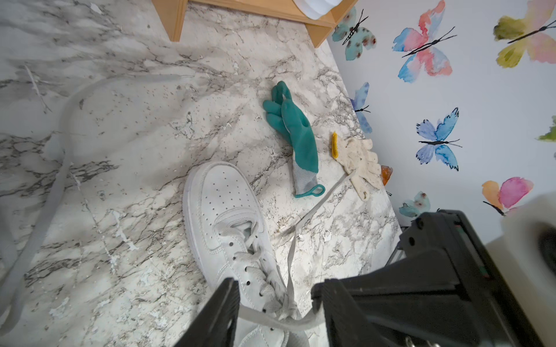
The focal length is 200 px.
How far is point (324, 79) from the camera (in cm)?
50.5
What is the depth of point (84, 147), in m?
0.203
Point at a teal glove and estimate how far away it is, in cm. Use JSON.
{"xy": [296, 134], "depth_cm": 34.4}
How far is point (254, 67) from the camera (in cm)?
36.9
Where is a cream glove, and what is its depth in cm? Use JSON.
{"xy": [361, 162], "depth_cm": 50.4}
